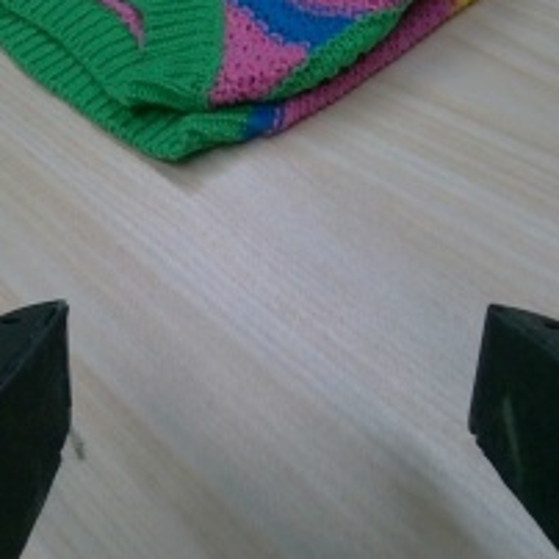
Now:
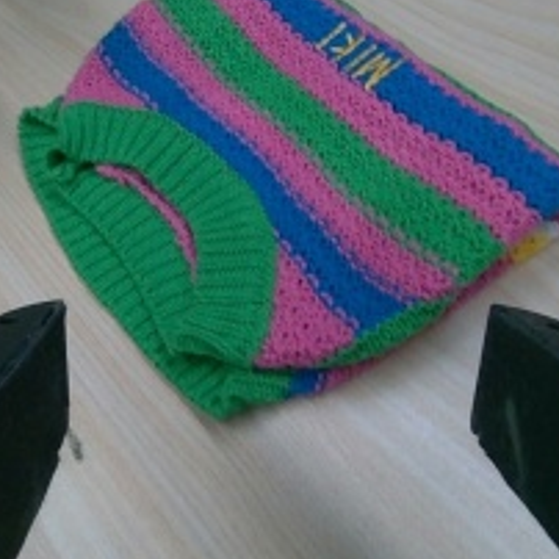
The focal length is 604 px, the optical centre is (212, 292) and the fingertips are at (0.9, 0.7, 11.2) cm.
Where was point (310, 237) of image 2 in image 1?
out of view
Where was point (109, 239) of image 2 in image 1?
[53, 33]
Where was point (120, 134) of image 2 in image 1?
out of view
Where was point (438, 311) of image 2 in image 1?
[387, 23]
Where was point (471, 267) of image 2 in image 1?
out of view
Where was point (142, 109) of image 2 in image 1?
out of view
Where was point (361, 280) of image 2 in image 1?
[309, 16]
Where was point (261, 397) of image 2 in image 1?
[219, 131]
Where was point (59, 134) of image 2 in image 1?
out of view
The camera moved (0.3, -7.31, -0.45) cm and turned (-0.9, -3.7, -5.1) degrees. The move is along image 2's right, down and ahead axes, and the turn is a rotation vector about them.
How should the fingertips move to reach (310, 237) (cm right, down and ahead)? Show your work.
Match in image 1: out of view, so can't triangulate
Depth by eye ≈ 17.8 cm
Right of the camera = (x − centre x) × depth / focal length = (310 − 212) × 17.8 / 604 = 2.9 cm
Down from the camera = (y − centre y) × depth / focal length = (237 − 292) × 17.8 / 604 = -1.6 cm
From the fingertips = (right, down, depth) − fingertips = (2.9, -1.6, 17.8) − (0.9, 0.7, 11.2) = (2.0, -2.3, 6.6) cm
Is that point where the fingertips would close? no
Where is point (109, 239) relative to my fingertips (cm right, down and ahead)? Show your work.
Match in image 1: (53, 33)
Lens distortion: small
With the camera's turn undone = (53, 33) rotated by (0.9, 3.7, 5.1) degrees = (117, 14)
Parallax in y = 14 − 239 = -225 px
Pixels from centre = 14 − 292 = -278 px
Depth = (focal length × move down − pixels from centre × move ahead) / parallax = (604 × (-7.31) − (-278) × (-0.45)) / (-225) = (-4415.24 − 125.1) / (-225) = -4540.34 / (-225) = 20.2 cm
Right of the camera = (x − centre x) × depth / focal length = (109 − 212) × 20.2 / 604 = -3.4 cm
Down from the camera = (y − centre y) × depth / focal length = (239 − 292) × 20.2 / 604 = -1.8 cm
From the fingertips = (right, down, depth) − fingertips = (-3.4, -1.8, 20.2) − (0.9, 0.7, 11.2) = (-4.3, -2.5, 9.0) cm
Is that point where the fingertips would close? no
